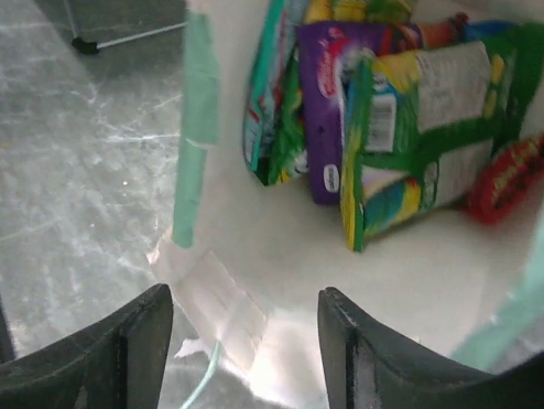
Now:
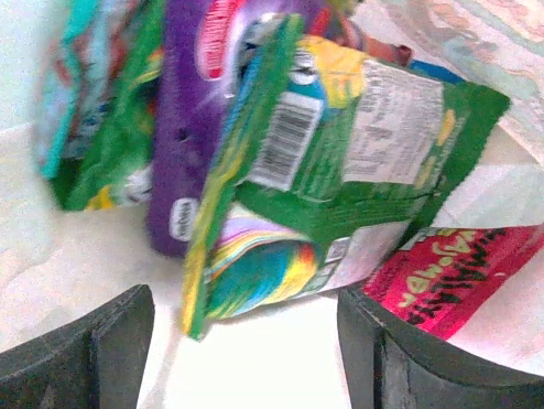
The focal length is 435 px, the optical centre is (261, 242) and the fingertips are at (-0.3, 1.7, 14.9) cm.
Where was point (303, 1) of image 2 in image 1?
[372, 33]
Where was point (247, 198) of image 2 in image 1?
[369, 160]
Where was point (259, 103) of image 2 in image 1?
[360, 108]
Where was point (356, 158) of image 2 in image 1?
[428, 115]
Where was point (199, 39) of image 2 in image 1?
[319, 78]
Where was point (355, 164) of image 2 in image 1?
[428, 119]
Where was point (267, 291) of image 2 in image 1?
[394, 212]
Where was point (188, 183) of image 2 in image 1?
[329, 156]
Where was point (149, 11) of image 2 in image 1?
[290, 73]
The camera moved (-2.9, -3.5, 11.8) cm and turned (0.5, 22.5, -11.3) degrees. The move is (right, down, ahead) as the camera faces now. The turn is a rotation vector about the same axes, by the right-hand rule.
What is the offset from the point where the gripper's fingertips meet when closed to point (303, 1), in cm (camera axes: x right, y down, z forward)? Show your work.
Match in image 1: (372, 33)
Lens distortion: small
Corrected for the turn = (372, 33) rotated by (-0.5, -22.5, 11.3) degrees = (236, 54)
Parallax in x = 236 − 303 = -67 px
Pixels from centre = 236 − 261 = -25 px
Depth = (focal length × move right − pixels from centre × move ahead) ÷ parallax = (435 × (-2.9) − (-25) × 11.8) ÷ (-67) = (-1261.5 − (-295)) ÷ (-67) = -966.5 ÷ (-67) = 14.4 cm
Right of the camera = (x − centre x) × depth ÷ focal length = (303 − 261) × 14.4 ÷ 435 = 1.4 cm
Down from the camera = (y − centre y) × depth ÷ focal length = (1 − 242) × 14.4 ÷ 435 = -8.0 cm
Offset = (right, down, depth) − fingertips = (1.4, -8.0, 14.4) − (-0.3, 1.7, 14.9) = (1.7, -9.7, -0.5) cm
Would closing now pinch that exact spot? no
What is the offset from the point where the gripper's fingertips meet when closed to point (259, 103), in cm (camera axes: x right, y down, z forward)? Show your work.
Match in image 1: (360, 108)
Lens distortion: small
Corrected for the turn = (360, 108) rotated by (-0.5, -22.5, 11.3) degrees = (211, 120)
Parallax in x = 211 − 259 = -48 px
Pixels from centre = 211 − 261 = -50 px
Depth = (focal length × move right − pixels from centre × move ahead) ÷ parallax = (435 × (-2.9) − (-50) × 11.8) ÷ (-48) = (-1261.5 − (-590)) ÷ (-48) = -671.5 ÷ (-48) = 14.0 cm
Right of the camera = (x − centre x) × depth ÷ focal length = (259 − 261) × 14.0 ÷ 435 = -0.1 cm
Down from the camera = (y − centre y) × depth ÷ focal length = (103 − 242) × 14.0 ÷ 435 = -4.5 cm
Offset = (right, down, depth) − fingertips = (-0.1, -4.5, 14.0) − (-0.3, 1.7, 14.9) = (0.2, -6.2, -0.9) cm
Would closing now pinch that exact spot? no
